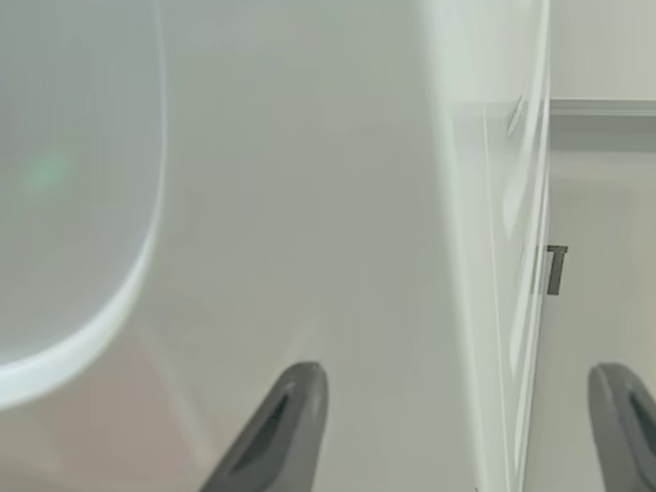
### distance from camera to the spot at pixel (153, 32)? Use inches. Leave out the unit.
7.3

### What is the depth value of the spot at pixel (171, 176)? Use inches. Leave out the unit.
7.7

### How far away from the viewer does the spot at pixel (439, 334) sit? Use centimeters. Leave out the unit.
20.7

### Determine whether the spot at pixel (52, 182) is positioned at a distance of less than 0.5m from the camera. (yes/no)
yes

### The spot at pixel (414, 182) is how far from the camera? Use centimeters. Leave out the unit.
17.5

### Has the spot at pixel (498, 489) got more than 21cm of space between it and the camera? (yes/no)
yes

